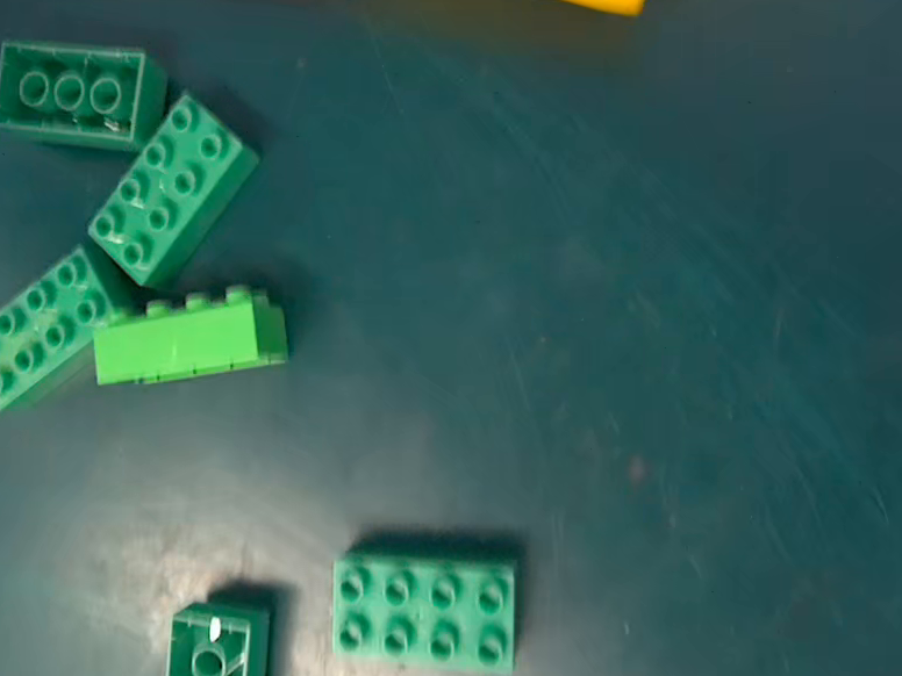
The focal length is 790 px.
### If I add a logo on one half, which half makes it overlap the studs-up brick @ <29, 340>, right or left?
Left.

### Sliding the studs-up brick @ <29, 340> away from the green lego @ <192, 166>? Push it left or right, as the camera sees it?
Left.

### What sign is the green lego @ <192, 166>'s horizontal offset from centre if rightward counts as positive, positive or negative?
Negative.

